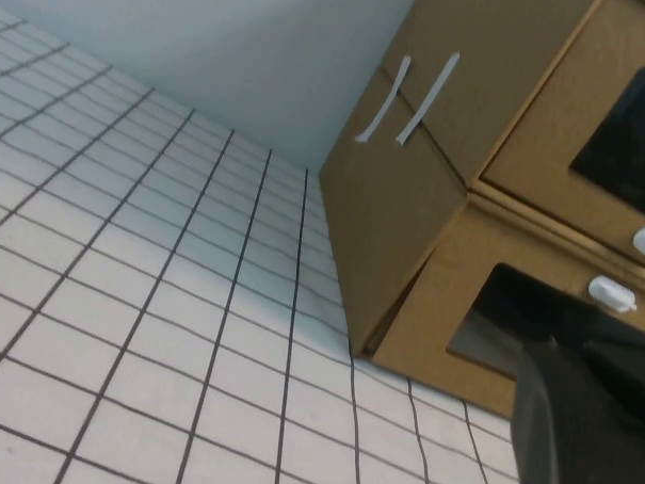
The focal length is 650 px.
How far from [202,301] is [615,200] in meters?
0.277

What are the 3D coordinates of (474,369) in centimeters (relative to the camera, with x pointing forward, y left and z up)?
(46.5, -11.0, -9.2)

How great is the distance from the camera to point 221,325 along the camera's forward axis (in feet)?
1.375

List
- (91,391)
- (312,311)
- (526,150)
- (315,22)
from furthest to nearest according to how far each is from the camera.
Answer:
(315,22)
(312,311)
(526,150)
(91,391)

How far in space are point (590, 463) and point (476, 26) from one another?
0.465m

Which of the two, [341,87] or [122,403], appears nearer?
[122,403]

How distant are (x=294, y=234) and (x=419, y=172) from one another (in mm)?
155

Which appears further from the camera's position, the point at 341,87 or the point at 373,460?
the point at 341,87

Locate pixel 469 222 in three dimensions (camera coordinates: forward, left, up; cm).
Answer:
(41.1, -9.3, 1.3)

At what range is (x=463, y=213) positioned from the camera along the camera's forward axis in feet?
1.333

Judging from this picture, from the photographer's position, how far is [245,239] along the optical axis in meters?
0.538

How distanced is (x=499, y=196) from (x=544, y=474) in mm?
325

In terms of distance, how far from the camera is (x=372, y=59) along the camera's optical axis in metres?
0.701

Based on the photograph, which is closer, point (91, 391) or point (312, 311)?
point (91, 391)

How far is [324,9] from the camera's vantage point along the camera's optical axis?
0.682 metres

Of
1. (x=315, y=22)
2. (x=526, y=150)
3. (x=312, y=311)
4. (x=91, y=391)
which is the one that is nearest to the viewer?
(x=91, y=391)

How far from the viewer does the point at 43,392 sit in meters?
0.307

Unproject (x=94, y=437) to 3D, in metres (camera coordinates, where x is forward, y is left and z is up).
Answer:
(0.299, 0.104, -0.090)

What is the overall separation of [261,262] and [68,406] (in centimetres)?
23.0

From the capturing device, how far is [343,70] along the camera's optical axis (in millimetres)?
708

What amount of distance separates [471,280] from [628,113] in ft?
0.458

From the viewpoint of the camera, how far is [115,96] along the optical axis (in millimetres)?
670

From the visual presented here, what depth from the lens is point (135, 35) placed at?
2.345ft
